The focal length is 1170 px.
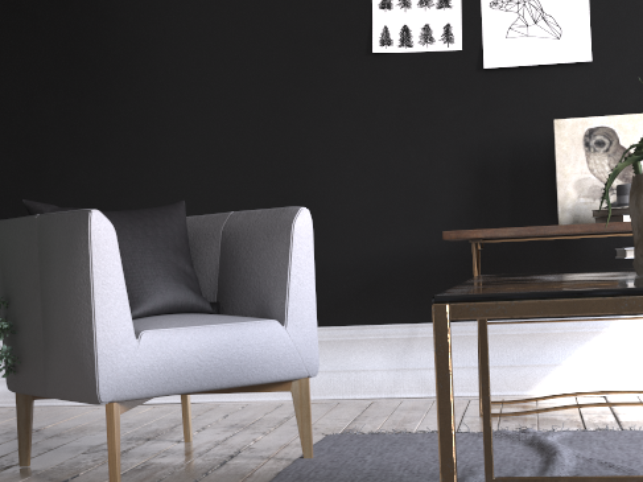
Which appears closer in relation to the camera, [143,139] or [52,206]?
[52,206]

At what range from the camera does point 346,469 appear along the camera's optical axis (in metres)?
3.43

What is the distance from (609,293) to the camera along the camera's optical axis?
5.37ft

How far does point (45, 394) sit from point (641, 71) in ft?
9.64

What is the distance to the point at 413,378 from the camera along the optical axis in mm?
5175

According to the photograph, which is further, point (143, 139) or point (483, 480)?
point (143, 139)

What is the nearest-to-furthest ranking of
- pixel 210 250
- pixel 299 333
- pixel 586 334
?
pixel 299 333 < pixel 210 250 < pixel 586 334

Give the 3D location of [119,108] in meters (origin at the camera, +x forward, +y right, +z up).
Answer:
(5.46, -0.94, 0.62)

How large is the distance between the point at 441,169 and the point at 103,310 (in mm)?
2341

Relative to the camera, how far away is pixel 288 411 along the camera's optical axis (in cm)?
489

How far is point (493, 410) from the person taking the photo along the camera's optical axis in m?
4.66

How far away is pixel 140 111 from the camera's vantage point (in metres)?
5.44

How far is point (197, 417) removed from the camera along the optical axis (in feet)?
15.8

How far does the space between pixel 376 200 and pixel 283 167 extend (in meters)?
0.45

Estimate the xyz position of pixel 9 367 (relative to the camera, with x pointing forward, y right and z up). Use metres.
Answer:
(3.62, -0.97, -0.40)

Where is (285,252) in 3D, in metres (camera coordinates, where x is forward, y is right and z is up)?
(3.65, -0.11, -0.04)

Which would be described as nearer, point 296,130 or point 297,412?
point 297,412

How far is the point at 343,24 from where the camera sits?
208 inches

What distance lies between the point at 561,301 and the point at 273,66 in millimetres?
3832

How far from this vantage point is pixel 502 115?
16.9 feet

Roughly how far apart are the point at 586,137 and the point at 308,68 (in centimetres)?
129

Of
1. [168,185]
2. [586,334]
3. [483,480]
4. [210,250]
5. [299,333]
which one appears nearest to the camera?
[483,480]
